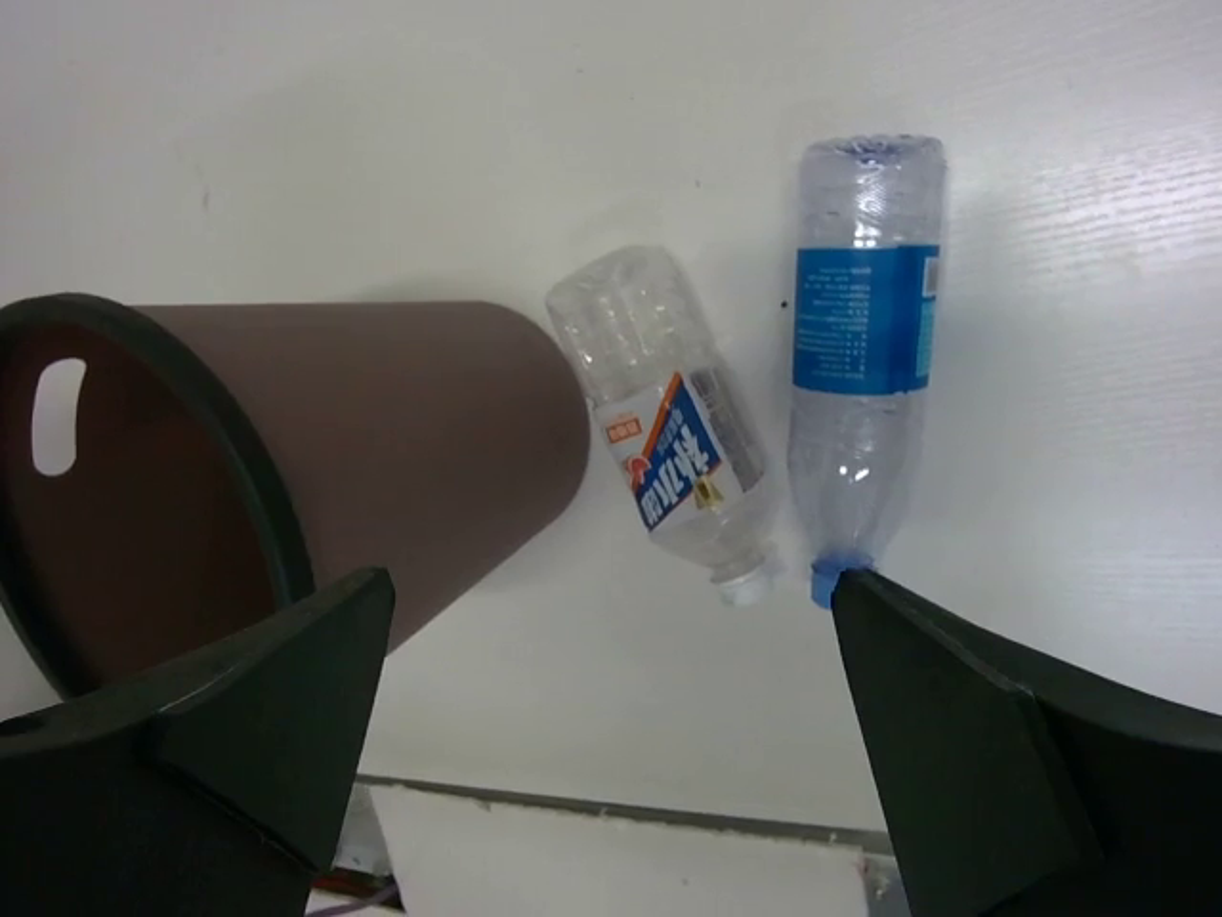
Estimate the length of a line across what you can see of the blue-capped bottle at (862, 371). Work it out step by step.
True span ≈ 5.9 cm
Edges: (793, 368), (929, 374)
Apparent span = √((929 - 793)² + (374 - 368)²) = 136 px
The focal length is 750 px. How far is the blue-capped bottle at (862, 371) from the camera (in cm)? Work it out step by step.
Distance from the camera = focal length · true span / apparent span = 750 · 5.9 / 136 = 32.5 cm
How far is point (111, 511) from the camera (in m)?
0.355
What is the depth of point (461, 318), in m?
0.415
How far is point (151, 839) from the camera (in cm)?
7.2
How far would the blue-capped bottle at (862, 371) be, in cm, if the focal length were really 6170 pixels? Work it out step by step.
Distance from the camera = focal length · true span / apparent span = 6170 · 5.9 / 136 = 267.7 cm
